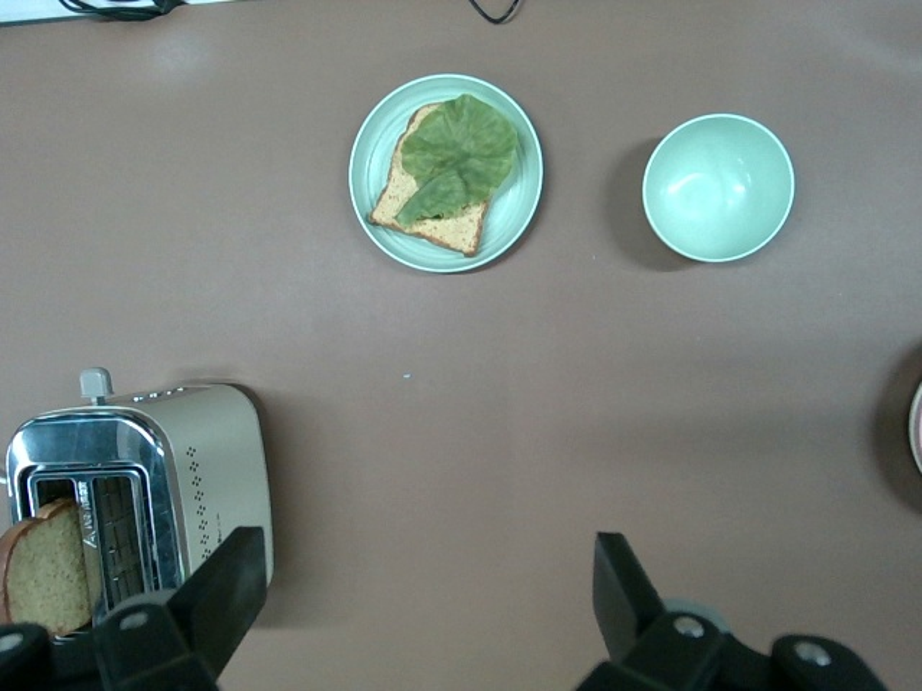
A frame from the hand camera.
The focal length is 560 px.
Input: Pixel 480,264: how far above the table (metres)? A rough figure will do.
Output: It's 0.02 metres up.
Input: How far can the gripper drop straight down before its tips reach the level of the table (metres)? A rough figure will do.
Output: I'd estimate 0.43 metres.
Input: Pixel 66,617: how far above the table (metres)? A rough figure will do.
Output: Its height is 0.18 metres.
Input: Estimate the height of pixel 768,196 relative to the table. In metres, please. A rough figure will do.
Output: Its height is 0.03 metres.
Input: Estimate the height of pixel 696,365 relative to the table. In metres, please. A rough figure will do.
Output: It's 0.00 metres up.
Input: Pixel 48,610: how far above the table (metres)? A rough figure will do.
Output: Its height is 0.19 metres.
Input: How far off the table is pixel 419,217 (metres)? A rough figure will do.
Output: Its height is 0.03 metres.
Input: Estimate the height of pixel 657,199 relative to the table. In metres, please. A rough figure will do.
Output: Its height is 0.02 metres.
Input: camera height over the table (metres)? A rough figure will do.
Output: It's 0.59 metres up.
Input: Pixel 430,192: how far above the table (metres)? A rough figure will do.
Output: Its height is 0.03 metres.
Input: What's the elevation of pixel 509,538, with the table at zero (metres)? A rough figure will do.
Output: Its height is 0.00 metres.
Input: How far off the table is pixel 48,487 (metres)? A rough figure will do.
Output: It's 0.17 metres up.
